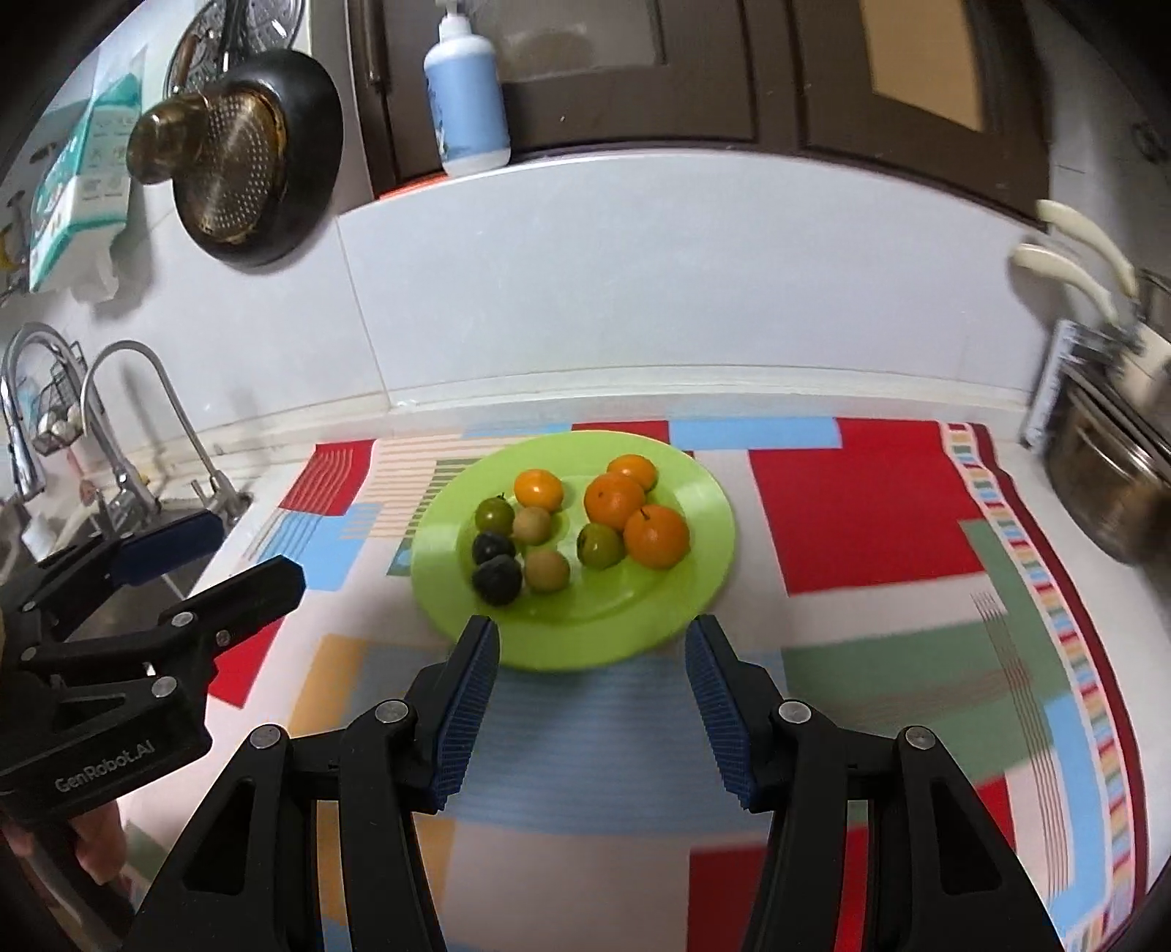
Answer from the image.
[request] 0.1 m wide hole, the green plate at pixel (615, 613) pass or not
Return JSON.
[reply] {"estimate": false}
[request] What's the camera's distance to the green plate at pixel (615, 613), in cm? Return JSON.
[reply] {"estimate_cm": 25.1}
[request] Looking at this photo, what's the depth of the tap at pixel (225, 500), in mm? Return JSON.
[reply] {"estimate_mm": 390}
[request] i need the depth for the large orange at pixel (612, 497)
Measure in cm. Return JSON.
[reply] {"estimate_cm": 28.8}
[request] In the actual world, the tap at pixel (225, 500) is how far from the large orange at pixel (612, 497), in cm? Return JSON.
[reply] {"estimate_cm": 44.3}
